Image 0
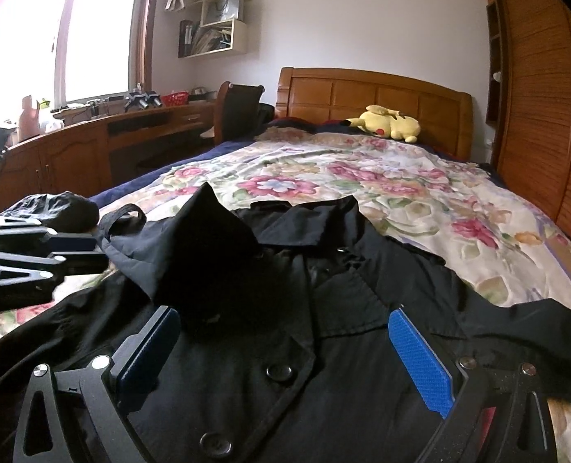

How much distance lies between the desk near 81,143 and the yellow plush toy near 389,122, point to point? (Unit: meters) 1.67m
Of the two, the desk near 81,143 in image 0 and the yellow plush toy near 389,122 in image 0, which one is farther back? the yellow plush toy
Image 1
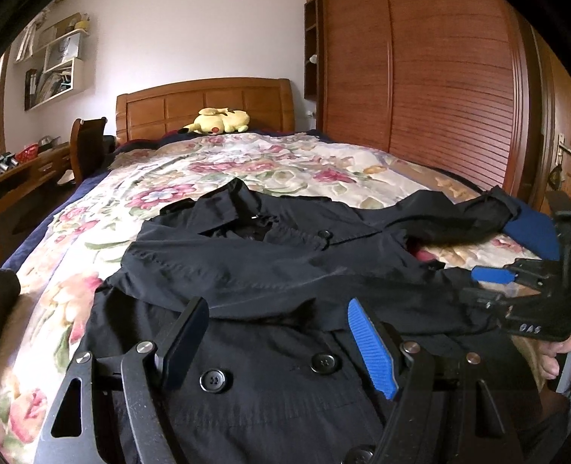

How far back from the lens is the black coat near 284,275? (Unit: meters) 0.29m
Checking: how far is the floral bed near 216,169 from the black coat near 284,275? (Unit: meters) 0.65m
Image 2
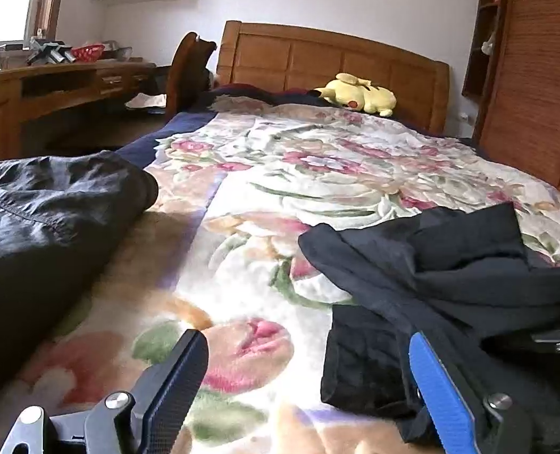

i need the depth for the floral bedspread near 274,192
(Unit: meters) 0.53m
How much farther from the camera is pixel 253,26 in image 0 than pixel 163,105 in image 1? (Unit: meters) 0.23m
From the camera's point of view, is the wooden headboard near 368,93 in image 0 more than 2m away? no
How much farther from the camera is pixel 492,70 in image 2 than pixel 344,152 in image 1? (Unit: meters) 0.48m
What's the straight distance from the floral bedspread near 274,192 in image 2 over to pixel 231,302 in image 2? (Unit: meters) 0.29m
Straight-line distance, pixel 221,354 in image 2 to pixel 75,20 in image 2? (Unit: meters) 2.01m
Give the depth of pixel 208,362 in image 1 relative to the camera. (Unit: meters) 0.17m
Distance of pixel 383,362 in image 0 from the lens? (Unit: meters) 0.20m
